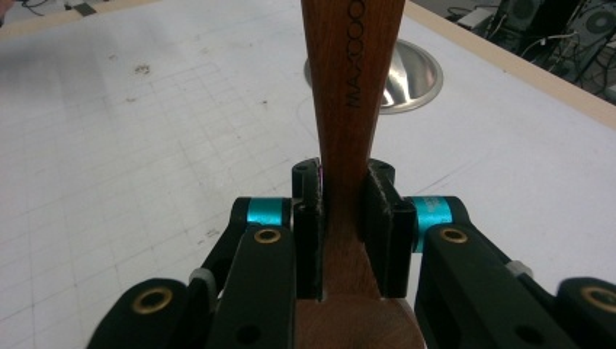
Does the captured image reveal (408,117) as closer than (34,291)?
No

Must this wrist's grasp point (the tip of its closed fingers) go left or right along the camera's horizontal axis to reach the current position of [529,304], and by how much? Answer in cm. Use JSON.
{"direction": "right", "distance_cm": 2.6}

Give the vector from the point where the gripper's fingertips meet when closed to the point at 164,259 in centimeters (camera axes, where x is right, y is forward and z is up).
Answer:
(-10.4, 9.7, -5.0)

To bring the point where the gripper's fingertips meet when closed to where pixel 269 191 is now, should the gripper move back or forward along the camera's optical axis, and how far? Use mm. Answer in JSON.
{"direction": "forward", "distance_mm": 131}

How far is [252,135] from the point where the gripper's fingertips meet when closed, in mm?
184

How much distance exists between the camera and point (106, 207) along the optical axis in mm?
236

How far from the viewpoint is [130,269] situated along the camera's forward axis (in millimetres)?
205

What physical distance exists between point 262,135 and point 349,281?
199 mm

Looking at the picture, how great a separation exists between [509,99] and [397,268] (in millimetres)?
307

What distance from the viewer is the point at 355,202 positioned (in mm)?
92

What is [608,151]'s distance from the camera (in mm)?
263

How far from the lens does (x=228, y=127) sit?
0.290 m

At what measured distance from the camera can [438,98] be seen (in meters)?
0.312

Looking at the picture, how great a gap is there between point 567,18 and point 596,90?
34.0 cm

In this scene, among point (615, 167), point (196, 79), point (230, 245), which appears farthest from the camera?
point (196, 79)

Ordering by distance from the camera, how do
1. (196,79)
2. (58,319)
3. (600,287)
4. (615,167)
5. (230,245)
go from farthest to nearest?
(196,79)
(615,167)
(58,319)
(230,245)
(600,287)

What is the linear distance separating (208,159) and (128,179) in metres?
0.064

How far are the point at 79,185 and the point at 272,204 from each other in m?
0.240

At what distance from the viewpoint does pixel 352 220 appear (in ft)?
0.310

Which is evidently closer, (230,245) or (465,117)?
(230,245)

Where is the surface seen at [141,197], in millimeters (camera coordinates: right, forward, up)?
(-128, 242, -18)

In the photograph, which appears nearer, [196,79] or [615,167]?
[615,167]

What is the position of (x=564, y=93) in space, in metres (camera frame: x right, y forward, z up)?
(0.259, 0.317, 0.081)

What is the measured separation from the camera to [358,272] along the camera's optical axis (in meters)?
0.101

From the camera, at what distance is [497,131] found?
0.281 m

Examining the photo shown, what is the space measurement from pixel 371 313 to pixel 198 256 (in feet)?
0.470

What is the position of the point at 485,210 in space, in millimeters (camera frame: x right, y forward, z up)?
(130, 229, -26)
